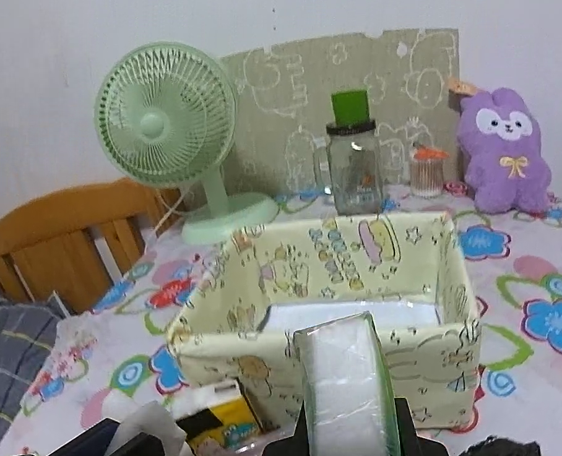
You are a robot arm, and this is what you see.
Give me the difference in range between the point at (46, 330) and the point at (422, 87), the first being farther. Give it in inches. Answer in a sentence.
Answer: It's 10.5 inches deeper.
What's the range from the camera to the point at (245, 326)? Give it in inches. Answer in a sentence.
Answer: Its depth is about 12.9 inches.
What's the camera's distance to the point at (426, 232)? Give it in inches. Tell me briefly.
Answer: Roughly 12.2 inches from the viewpoint.
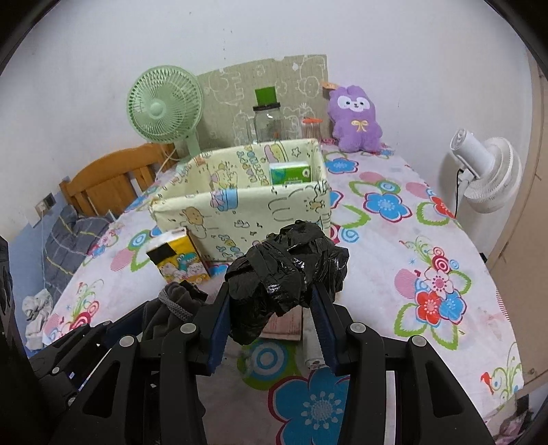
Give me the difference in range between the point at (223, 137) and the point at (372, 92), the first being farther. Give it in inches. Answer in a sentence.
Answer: It's 6.3 inches deeper.
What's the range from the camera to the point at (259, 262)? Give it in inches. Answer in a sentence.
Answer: Its depth is about 4.2 inches.
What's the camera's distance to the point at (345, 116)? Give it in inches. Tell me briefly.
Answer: Roughly 18.1 inches from the viewpoint.
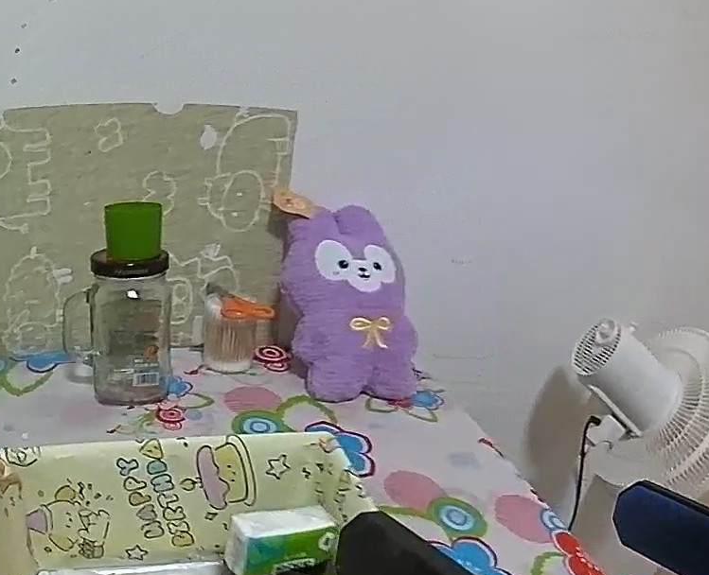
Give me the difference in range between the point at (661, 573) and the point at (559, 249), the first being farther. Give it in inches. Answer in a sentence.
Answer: It's 15.2 inches deeper.
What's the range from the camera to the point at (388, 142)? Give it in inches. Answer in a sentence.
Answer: Its depth is about 27.1 inches.
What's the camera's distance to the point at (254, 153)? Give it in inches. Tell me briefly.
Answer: Roughly 25.0 inches from the viewpoint.
